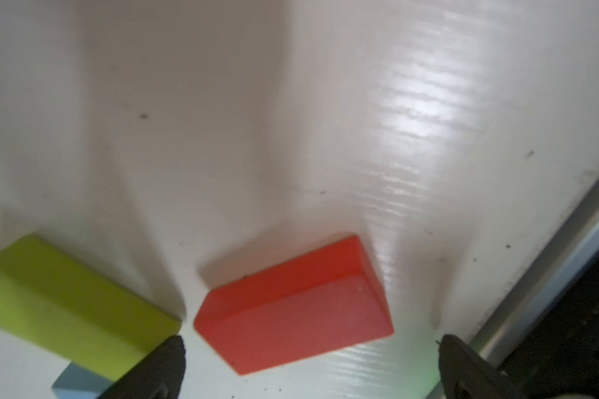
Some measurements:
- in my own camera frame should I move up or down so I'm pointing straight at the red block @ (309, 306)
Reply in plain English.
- Up from the camera's view.
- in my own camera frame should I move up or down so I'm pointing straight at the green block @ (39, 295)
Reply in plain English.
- Up from the camera's view.
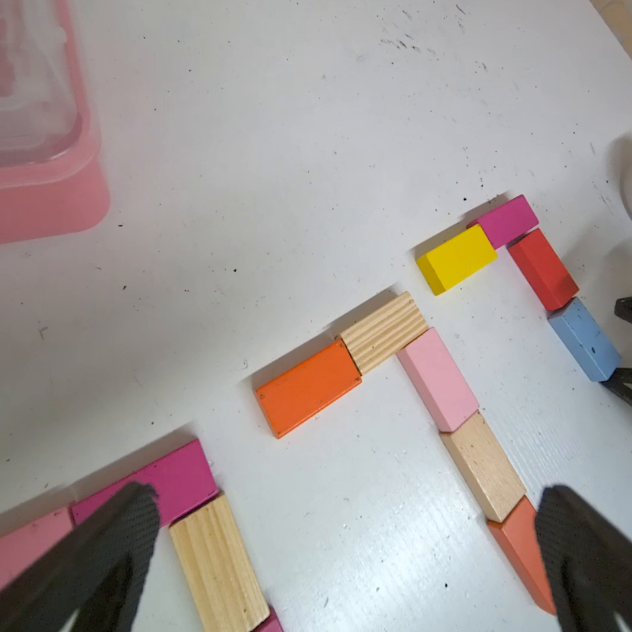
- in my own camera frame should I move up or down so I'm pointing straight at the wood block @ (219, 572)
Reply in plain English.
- Down from the camera's view.
